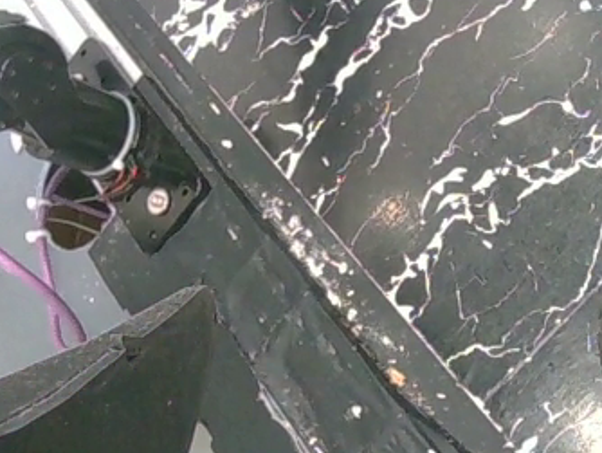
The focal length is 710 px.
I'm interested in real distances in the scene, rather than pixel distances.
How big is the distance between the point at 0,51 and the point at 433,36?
25.6 centimetres

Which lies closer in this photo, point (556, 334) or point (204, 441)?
point (556, 334)

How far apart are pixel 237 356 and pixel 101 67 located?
0.892 ft

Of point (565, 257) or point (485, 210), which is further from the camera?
point (485, 210)

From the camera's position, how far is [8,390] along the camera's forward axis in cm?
9.7

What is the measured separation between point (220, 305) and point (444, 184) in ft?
0.580

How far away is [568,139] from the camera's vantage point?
36.0 centimetres

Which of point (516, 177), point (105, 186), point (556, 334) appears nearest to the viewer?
point (556, 334)

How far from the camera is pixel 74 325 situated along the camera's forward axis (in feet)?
1.856

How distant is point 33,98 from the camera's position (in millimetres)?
465

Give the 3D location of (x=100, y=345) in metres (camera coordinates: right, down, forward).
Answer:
(-0.030, 0.018, 0.114)

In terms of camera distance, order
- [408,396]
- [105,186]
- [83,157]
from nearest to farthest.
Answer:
[408,396] < [83,157] < [105,186]

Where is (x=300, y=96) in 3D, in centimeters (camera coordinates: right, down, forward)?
(0.0, -8.6, 47.4)

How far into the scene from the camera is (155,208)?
1.729 ft

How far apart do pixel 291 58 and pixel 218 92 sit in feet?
0.212

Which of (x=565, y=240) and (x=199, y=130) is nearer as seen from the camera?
(x=565, y=240)

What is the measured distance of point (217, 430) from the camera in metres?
0.467

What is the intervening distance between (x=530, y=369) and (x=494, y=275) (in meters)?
0.053

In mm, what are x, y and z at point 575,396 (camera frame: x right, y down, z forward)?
(137, 85, 338)

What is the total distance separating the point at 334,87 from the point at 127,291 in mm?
215

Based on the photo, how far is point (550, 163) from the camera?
364 millimetres

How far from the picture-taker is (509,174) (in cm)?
37.8

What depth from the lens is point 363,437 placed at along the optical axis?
408 millimetres
